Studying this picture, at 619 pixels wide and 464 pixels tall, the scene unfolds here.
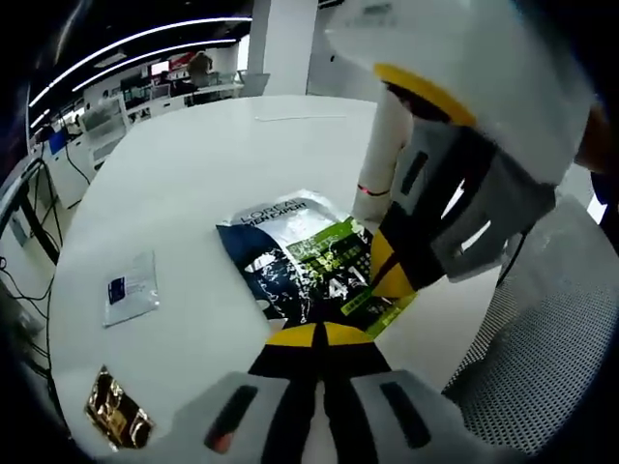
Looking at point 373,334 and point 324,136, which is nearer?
point 373,334

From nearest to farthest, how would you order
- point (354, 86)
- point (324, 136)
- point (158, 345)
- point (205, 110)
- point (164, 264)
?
point (158, 345), point (164, 264), point (324, 136), point (205, 110), point (354, 86)

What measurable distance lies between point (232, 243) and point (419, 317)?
6.37 inches

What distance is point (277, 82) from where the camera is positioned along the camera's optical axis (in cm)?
228.1

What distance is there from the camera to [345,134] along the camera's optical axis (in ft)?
1.440

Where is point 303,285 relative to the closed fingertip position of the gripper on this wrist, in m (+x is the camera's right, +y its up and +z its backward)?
(-0.004, 0.013, -0.018)

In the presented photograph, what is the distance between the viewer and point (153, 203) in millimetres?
192

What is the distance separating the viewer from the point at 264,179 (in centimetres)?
24.5

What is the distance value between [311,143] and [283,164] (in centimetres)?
11.4

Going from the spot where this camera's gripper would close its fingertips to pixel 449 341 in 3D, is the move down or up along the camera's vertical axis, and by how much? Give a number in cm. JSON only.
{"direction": "down", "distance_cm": 3.5}

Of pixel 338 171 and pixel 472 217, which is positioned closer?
pixel 472 217

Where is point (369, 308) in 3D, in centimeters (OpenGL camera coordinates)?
(4.1, -5.4, -13.4)

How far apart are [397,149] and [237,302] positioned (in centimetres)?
17.4

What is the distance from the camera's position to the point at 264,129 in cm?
41.2

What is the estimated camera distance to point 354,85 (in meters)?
2.485

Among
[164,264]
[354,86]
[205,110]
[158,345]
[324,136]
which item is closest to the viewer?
[158,345]

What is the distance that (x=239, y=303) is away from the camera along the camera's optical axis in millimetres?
128

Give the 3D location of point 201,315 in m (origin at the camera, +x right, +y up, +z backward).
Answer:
(-0.076, -0.057, -0.116)

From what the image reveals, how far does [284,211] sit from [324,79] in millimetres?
3697

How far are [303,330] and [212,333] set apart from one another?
6.3 centimetres

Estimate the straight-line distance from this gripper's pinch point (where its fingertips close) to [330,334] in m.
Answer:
0.036

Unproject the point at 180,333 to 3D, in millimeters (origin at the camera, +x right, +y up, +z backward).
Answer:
(-89, -68, -103)

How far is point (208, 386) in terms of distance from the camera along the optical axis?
3.28 inches

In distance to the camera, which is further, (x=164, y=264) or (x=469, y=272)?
(x=164, y=264)

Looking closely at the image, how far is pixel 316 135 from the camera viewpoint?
15.82 inches

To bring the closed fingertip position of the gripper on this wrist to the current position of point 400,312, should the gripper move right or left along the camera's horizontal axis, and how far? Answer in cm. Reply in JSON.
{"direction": "right", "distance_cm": 6.9}

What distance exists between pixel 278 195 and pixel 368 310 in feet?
0.500
